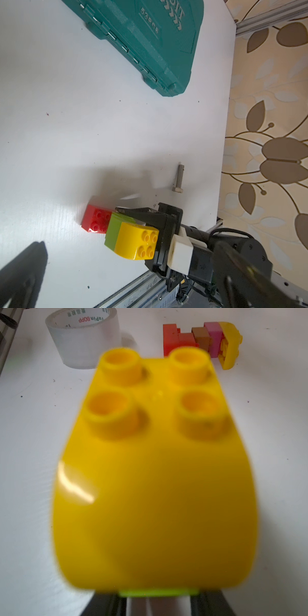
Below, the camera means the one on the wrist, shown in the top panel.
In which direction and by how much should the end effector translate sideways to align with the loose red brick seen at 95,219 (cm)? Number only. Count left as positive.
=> 4.8
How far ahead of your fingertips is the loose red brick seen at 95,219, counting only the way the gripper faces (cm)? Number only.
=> 11.6
